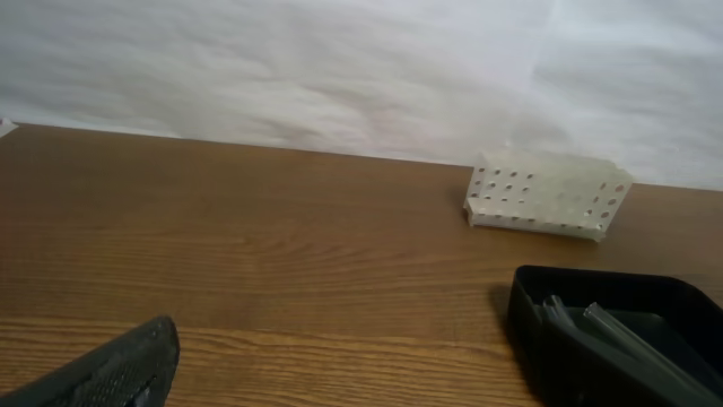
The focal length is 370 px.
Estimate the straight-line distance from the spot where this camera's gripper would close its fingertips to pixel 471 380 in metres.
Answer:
0.233

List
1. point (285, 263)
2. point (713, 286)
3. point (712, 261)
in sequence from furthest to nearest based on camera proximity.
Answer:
point (712, 261)
point (713, 286)
point (285, 263)

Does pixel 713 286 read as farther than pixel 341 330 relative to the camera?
Yes

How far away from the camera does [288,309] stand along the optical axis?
12.94 inches

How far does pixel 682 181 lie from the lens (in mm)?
668

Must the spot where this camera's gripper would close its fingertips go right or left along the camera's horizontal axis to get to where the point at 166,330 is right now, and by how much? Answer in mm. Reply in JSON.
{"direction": "left", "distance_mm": 48}

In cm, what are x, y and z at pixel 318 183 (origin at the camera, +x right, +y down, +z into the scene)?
(-5.4, -3.1, 53.6)

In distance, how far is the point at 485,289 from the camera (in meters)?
0.377

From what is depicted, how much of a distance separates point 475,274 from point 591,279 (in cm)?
10.8

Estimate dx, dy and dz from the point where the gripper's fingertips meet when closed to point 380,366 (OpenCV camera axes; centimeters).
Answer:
(2.0, 9.2, 19.1)

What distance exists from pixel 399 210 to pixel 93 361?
438mm

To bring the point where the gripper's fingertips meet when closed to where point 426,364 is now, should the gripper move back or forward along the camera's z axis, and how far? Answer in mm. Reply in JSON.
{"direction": "forward", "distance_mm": 196}

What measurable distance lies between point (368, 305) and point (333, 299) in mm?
33

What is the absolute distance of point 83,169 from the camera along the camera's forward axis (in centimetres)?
49.8

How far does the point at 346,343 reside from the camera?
0.996ft

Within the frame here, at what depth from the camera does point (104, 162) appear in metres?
0.520

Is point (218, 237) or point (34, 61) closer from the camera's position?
point (218, 237)

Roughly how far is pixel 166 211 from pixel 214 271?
0.128 m

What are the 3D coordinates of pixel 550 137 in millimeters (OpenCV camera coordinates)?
(335, -116, 622)

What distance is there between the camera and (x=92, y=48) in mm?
547

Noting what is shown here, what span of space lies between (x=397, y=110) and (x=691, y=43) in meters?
0.450

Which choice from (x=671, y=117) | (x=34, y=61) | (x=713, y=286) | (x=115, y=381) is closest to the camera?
(x=115, y=381)

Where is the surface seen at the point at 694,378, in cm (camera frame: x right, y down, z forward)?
(28.8, 14.7, 30.9)

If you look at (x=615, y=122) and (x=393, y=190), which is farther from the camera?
(x=615, y=122)

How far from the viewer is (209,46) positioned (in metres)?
0.547

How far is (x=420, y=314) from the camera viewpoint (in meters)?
0.338

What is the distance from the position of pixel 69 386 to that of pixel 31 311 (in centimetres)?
32.2
